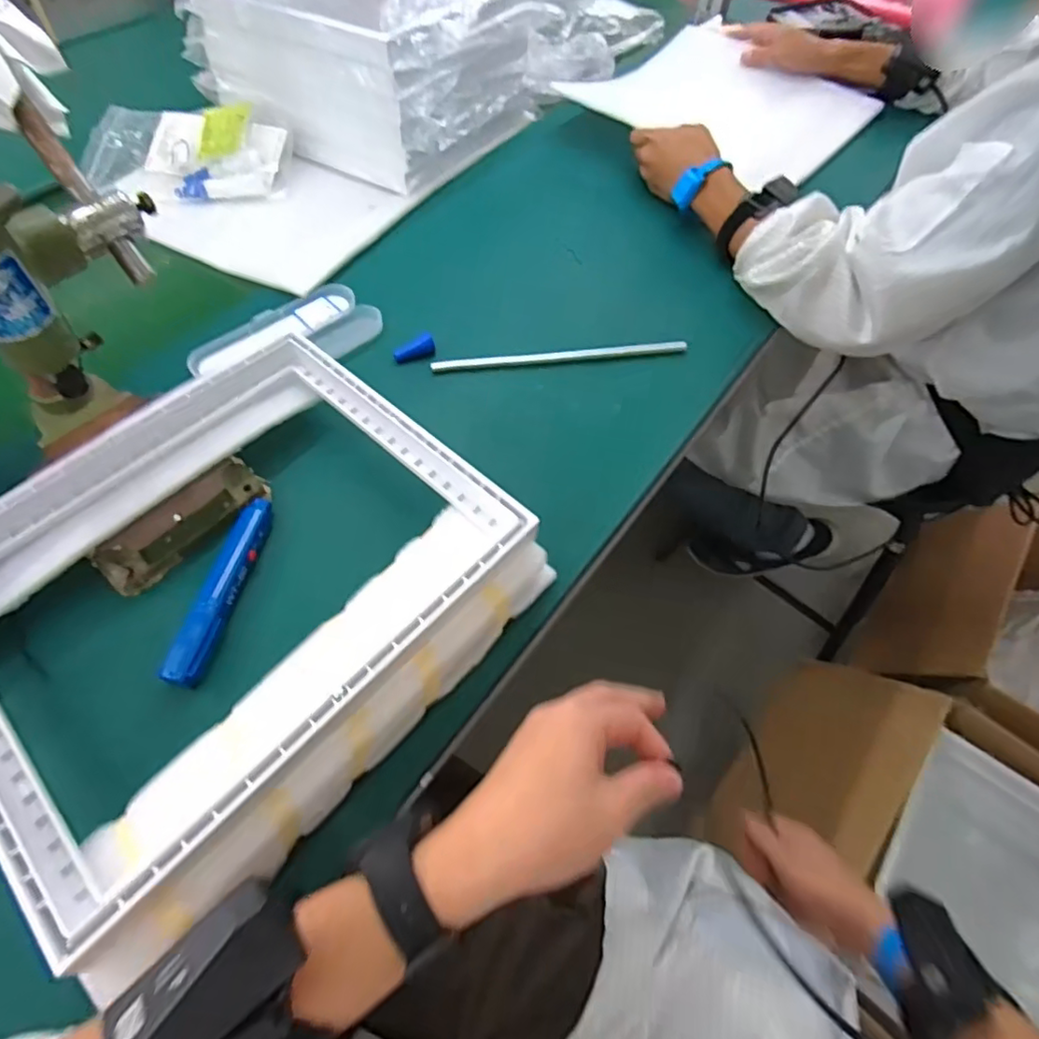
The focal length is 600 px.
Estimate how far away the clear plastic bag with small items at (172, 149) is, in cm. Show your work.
Edge pixels: (82, 153), (285, 158)
Physical size across the line of sight ≈ 25.4 cm
Size in the image = √((285 - 82)² + (158 - 153)²) = 203 px
Depth = focal length × physical size / size in the image = 600 × 25.4 / 203 = 75.1 cm
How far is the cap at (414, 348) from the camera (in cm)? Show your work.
Edge pixels: (393, 355), (435, 343)
Physical size across the line of sight ≈ 4.2 cm
Size in the image = √((435 - 393)² + (355 - 343)²) = 44 px
Depth = focal length × physical size / size in the image = 600 × 4.2 / 44 = 57.3 cm
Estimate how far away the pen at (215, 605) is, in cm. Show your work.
Edge pixels: (269, 497), (176, 685)
Physical size across the line of sight ≈ 15.2 cm
Size in the image = √((269 - 176)² + (685 - 497)²) = 210 px
Depth = focal length × physical size / size in the image = 600 × 15.2 / 210 = 43.4 cm
